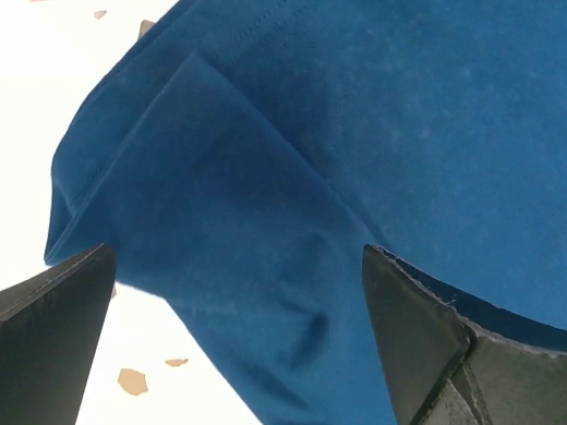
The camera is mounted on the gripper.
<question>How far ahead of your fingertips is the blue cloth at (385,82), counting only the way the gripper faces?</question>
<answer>0.052 m</answer>
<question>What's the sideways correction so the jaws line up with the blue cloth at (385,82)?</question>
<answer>0.055 m to the right</answer>
